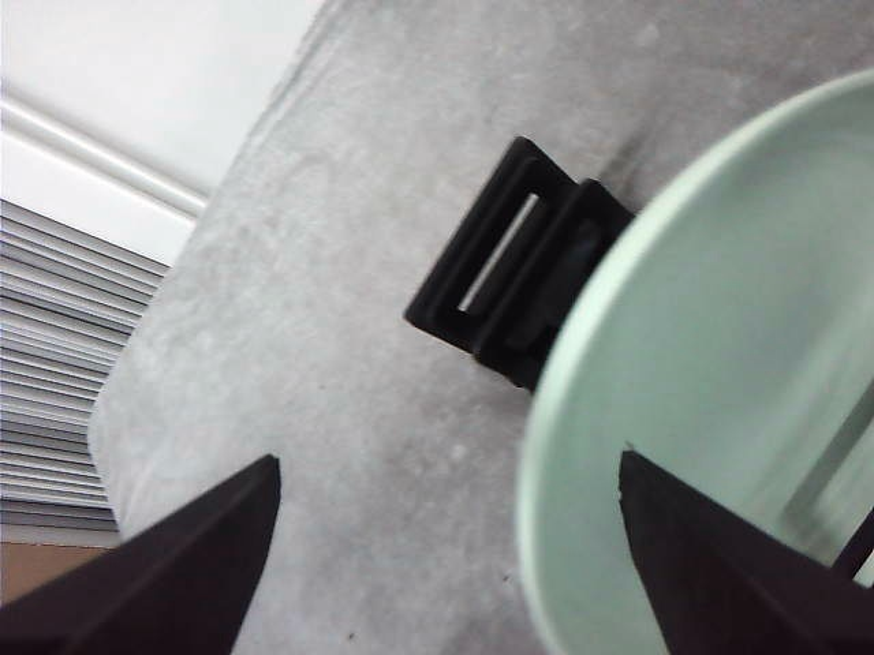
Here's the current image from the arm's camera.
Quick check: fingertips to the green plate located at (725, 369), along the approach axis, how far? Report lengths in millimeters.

53

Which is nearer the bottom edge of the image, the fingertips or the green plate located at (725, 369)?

the fingertips

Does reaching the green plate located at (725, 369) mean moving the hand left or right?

right

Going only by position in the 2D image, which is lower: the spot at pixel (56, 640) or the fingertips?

the spot at pixel (56, 640)

